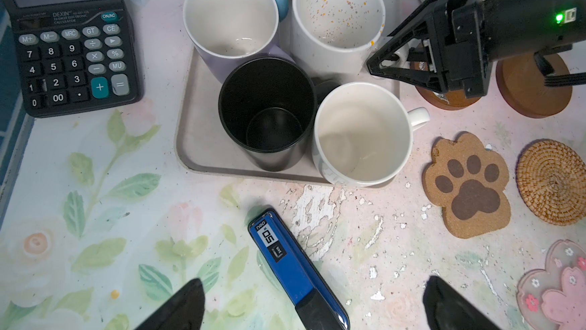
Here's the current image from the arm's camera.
| fingertip-to-black calculator lateral offset (inches) | 10.7 left |
| the pink flower @ (530,300) relative offset (hand frame) (inches) | 10.6 right, 7.3 down, 4.3 forward |
| vertical error from the gripper's centerline to the black calculator, wrist view (inches) | 3.7 up |
| the paw coaster @ (465,179) horizontal side vs hand | right |
